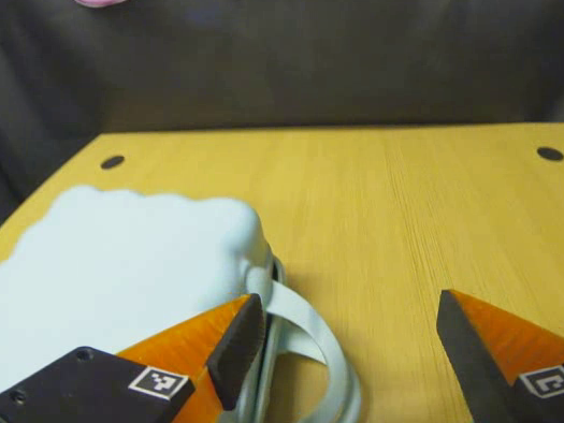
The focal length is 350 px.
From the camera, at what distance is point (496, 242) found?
370 mm

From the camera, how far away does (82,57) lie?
1.852 ft

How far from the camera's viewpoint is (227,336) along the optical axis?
11.9 cm

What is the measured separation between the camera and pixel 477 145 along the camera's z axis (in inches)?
20.77

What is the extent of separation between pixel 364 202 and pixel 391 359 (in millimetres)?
247

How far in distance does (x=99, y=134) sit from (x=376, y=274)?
70.6 centimetres

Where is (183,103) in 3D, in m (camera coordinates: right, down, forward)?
(-0.203, -0.230, 0.631)

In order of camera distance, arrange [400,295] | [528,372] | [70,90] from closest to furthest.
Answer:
1. [528,372]
2. [400,295]
3. [70,90]

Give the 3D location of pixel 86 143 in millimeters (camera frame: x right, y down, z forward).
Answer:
(-500, -164, 750)

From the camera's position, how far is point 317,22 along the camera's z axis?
1.548ft

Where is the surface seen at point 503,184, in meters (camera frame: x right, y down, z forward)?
(0.336, -0.037, 0.446)

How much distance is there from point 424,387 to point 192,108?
634 millimetres

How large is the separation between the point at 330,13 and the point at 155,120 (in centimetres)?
43.1

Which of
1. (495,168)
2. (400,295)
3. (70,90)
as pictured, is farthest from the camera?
(70,90)

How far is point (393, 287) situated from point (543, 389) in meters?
0.30

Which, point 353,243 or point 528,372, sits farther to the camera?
point 353,243

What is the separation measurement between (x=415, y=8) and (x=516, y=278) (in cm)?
48.1

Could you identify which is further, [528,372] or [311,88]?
[311,88]

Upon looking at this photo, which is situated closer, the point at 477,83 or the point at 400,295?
the point at 400,295

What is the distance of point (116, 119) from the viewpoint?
684mm

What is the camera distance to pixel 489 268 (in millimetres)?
343

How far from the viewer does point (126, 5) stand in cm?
47.3

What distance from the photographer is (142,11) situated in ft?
1.58
